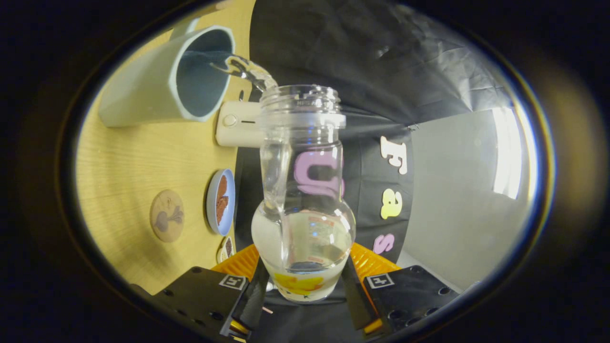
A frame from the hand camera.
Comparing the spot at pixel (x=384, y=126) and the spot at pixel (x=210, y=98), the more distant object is the spot at pixel (x=384, y=126).
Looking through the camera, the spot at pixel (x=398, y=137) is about 1.304 meters away.
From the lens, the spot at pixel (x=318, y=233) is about 0.075 meters away.
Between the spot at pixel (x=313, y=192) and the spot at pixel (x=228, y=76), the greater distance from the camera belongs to the spot at pixel (x=228, y=76).
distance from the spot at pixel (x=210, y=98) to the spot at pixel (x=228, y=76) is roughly 0.031 meters
